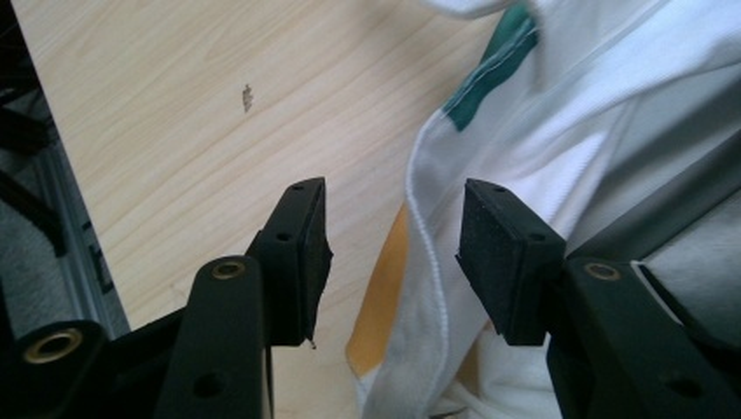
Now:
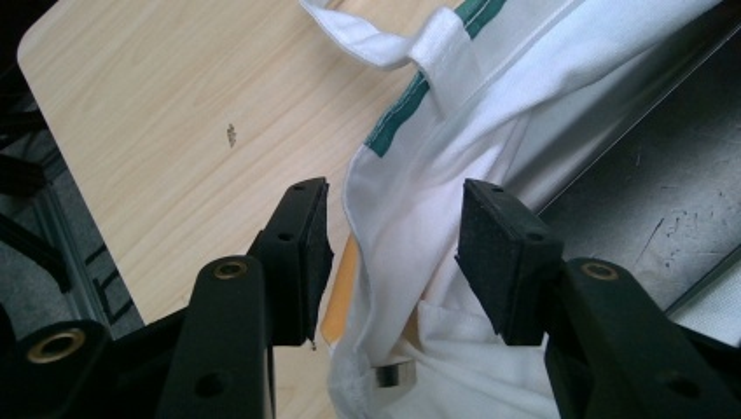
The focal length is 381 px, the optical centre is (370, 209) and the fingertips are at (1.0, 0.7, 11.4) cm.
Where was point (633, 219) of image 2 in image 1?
out of view
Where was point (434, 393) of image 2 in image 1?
out of view
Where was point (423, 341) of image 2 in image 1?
[485, 387]
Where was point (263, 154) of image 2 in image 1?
[283, 123]
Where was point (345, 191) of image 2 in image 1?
[408, 172]
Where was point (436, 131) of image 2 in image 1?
[524, 108]
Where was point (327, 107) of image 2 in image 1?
[367, 73]
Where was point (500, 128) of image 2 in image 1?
[607, 111]
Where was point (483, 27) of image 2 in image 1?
out of view
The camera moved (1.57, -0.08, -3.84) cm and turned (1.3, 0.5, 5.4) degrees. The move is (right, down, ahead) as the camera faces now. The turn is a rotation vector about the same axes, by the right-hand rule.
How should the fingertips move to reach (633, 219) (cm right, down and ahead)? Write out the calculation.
In image 1: out of view, so can't triangulate
Depth by eye ≈ 17.1 cm
Right of the camera = (x − centre x) × depth / focal length = (633 − 370) × 17.1 / 381 = 11.8 cm
Down from the camera = (y − centre y) × depth / focal length = (219 − 209) × 17.1 / 381 = 0.4 cm
Offset = (right, down, depth) − fingertips = (11.8, 0.4, 17.1) − (1.0, 0.7, 11.4) = (10.8, -0.3, 5.7) cm
Between the fingers? no
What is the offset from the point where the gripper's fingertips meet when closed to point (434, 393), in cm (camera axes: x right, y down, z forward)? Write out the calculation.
In image 1: out of view, so can't triangulate
Depth by eye ≈ 14.4 cm
Right of the camera = (x − centre x) × depth / focal length = (434 − 370) × 14.4 / 381 = 2.4 cm
Down from the camera = (y − centre y) × depth / focal length = (393 − 209) × 14.4 / 381 = 7.0 cm
Offset = (right, down, depth) − fingertips = (2.4, 7.0, 14.4) − (1.0, 0.7, 11.4) = (1.4, 6.3, 3.0) cm
Between the fingers? no
